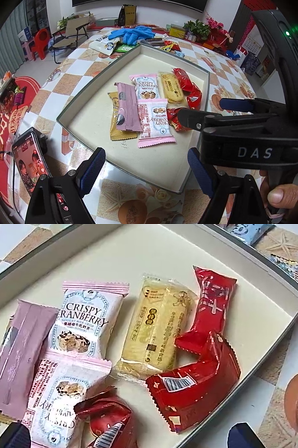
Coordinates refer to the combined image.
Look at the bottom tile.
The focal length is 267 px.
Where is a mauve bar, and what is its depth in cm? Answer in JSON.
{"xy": [18, 362], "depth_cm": 17.5}
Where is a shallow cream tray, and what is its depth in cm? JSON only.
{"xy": [255, 263], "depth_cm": 19.6}
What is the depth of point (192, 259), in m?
0.233
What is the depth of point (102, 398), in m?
0.163
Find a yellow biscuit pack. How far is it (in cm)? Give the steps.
Position in the image: (158, 328)
Opposite edges: (130, 322), (176, 337)
Size in pixels = √((176 - 130)² + (337 - 322)²) = 48 px
Physical size ≈ 3.5 cm
Distance = focal length · physical size / size in pixels = 267 · 3.5 / 48 = 19.5 cm
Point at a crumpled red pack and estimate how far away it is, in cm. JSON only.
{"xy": [111, 427], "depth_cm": 14.3}
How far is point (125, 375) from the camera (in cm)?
18.5
